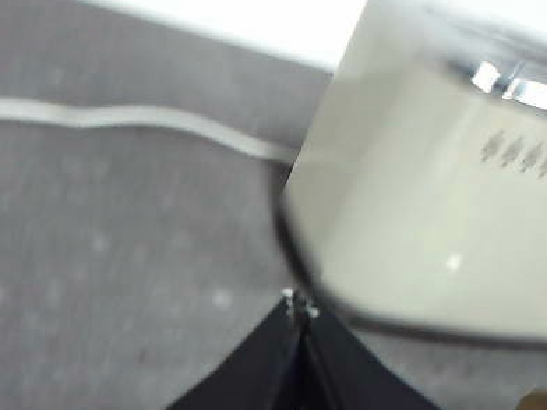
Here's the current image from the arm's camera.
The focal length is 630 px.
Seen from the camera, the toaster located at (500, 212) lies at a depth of 14.0 in.
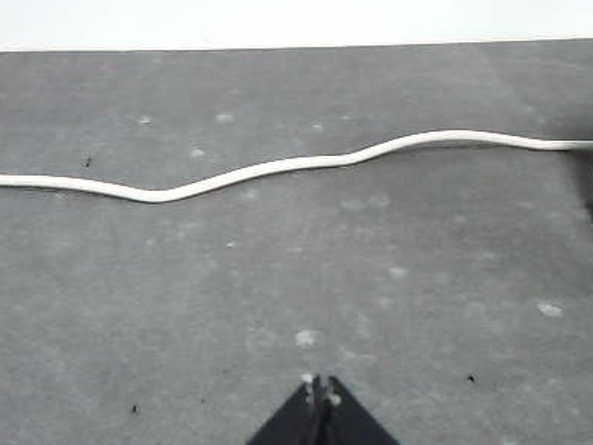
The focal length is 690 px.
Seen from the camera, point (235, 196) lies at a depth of 17.9 in.
